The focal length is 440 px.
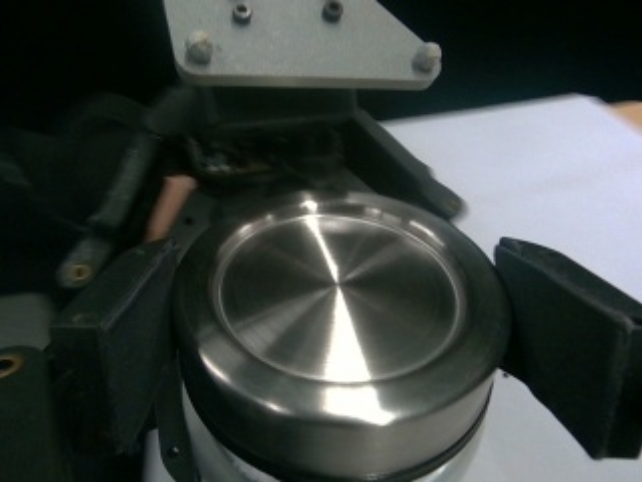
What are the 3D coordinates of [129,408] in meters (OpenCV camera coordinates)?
(-0.032, 0.028, 0.069)

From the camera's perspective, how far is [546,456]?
0.247 m

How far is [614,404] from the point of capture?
2.74 inches

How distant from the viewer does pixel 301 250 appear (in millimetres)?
93

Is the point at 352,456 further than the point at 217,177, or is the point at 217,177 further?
the point at 217,177

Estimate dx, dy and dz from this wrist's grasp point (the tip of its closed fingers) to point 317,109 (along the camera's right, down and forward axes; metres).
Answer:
(-0.003, -0.044, 0.007)

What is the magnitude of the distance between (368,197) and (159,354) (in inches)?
2.26

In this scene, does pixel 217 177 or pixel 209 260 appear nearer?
pixel 209 260

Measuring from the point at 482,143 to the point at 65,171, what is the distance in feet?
1.335

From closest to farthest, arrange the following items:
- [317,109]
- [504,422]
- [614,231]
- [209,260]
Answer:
1. [209,260]
2. [317,109]
3. [504,422]
4. [614,231]

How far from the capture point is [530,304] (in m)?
0.085

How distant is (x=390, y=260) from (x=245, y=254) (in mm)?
31

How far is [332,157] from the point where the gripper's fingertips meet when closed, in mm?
51

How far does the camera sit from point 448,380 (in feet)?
0.241

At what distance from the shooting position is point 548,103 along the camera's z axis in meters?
0.542

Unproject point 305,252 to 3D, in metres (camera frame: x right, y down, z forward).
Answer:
(-0.003, 0.002, 0.093)

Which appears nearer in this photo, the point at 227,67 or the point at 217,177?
the point at 227,67

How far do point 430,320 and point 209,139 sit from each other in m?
0.091

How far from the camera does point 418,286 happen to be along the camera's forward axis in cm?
8.9

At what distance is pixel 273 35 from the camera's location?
96 mm

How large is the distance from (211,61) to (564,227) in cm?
37.4

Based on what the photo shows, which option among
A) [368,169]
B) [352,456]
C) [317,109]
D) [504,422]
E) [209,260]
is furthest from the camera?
[504,422]

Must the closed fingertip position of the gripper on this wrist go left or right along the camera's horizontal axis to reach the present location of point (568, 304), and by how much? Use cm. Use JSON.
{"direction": "right", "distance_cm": 4.0}

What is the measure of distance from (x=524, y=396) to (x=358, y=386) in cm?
24.6

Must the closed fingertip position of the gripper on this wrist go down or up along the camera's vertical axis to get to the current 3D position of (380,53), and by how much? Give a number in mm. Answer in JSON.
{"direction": "up", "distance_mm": 52}

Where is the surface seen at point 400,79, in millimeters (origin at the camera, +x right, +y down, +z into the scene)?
(18, -37, 102)

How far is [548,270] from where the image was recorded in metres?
0.083
